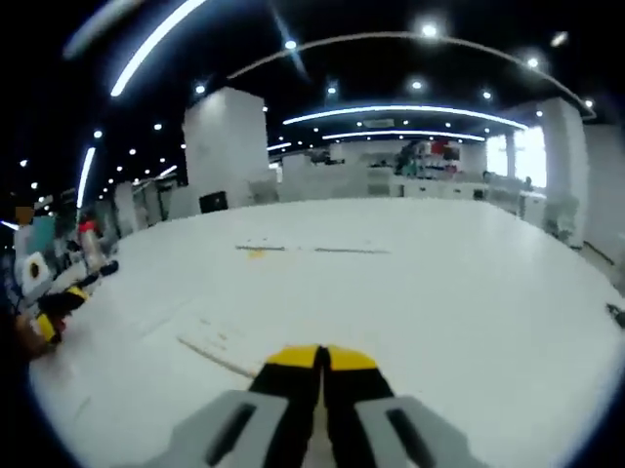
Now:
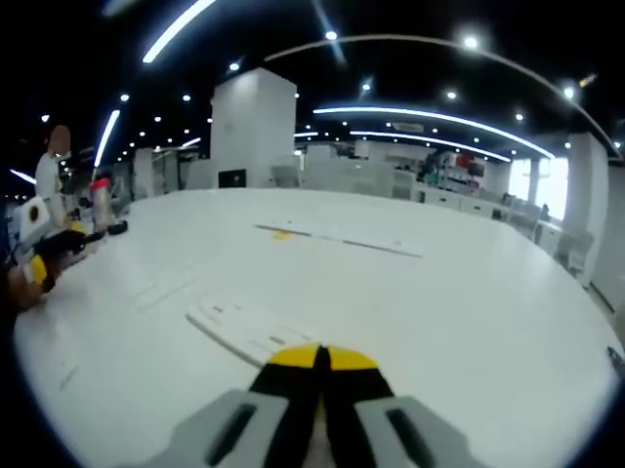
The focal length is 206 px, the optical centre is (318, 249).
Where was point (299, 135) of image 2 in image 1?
[272, 148]
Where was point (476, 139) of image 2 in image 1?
[447, 124]
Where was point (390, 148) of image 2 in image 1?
[365, 147]
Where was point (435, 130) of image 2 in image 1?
[405, 122]
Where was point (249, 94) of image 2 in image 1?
[218, 114]
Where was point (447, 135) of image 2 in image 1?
[419, 124]
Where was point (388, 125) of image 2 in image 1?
[358, 124]
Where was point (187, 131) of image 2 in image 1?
[162, 159]
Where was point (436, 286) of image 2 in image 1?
[412, 279]
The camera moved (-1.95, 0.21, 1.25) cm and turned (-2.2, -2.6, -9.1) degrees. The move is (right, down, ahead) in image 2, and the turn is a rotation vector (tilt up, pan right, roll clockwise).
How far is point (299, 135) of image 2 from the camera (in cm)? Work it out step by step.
In image 1: (272, 148)
Lens distortion: too large to triangulate
Depth ≈ 518.2 cm
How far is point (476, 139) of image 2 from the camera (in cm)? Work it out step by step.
In image 1: (447, 124)
Lens distortion: too large to triangulate
Depth ≈ 401.0 cm
